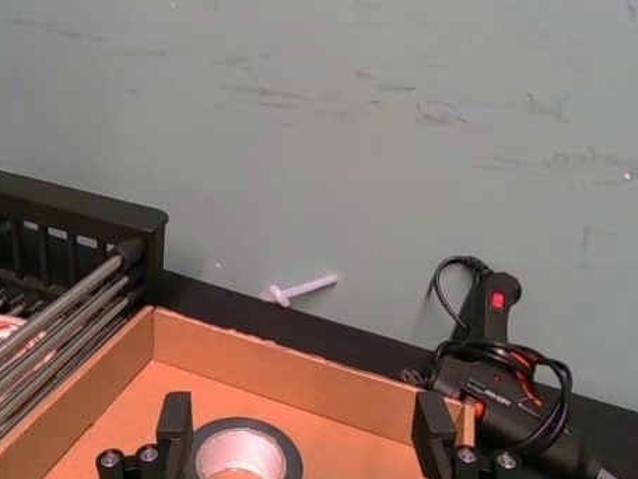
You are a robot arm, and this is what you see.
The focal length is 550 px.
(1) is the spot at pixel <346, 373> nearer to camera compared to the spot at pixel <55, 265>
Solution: yes
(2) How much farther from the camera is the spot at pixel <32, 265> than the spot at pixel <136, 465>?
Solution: approximately 25.4 centimetres
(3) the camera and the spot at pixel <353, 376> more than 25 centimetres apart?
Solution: yes
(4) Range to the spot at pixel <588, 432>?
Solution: approximately 35.6 centimetres
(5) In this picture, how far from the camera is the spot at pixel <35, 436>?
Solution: approximately 24.7 centimetres
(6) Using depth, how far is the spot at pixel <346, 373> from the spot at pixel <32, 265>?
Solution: approximately 25.5 centimetres
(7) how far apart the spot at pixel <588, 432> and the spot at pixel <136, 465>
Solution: approximately 30.8 centimetres
